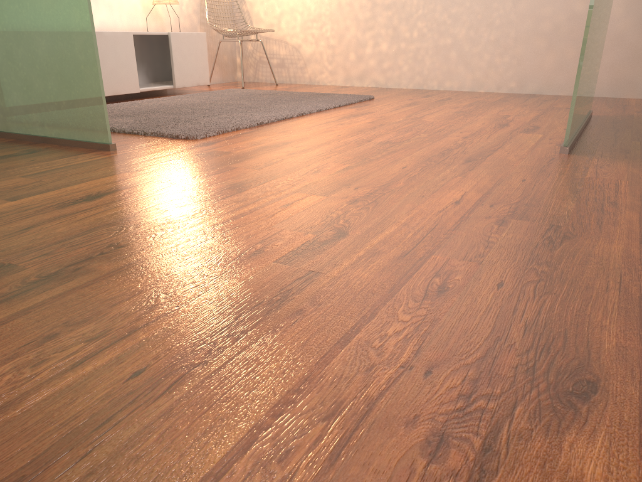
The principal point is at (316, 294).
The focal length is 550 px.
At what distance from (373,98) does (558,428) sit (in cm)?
377

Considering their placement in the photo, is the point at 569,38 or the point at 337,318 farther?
the point at 569,38

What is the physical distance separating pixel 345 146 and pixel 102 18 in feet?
9.28

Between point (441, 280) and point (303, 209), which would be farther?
point (303, 209)

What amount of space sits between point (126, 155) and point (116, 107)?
59.1 inches

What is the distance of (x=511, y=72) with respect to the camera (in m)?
4.43

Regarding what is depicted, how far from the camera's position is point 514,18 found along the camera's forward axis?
4.28 metres

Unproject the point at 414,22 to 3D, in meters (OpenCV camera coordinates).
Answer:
(0.81, -2.27, 4.63)

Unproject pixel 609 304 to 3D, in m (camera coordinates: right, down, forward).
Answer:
(0.50, 0.02, 0.94)

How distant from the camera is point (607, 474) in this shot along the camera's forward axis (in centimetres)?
58

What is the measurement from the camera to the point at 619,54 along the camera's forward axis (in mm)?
4049

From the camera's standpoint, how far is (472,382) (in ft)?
2.40

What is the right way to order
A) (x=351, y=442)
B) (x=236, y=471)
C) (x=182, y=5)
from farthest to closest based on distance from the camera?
1. (x=182, y=5)
2. (x=351, y=442)
3. (x=236, y=471)

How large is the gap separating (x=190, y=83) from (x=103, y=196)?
315 cm

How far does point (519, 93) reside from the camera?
4.43 m

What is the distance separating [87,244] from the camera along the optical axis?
1214 millimetres

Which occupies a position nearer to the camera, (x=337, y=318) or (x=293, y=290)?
(x=337, y=318)

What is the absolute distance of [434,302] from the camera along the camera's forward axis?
3.12 ft

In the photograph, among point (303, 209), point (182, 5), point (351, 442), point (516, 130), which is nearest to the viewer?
point (351, 442)

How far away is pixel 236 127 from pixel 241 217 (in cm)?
144

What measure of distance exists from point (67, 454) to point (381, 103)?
359cm

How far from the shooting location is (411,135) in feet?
8.41

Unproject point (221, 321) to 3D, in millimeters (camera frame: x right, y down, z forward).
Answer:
(-153, 42, 889)
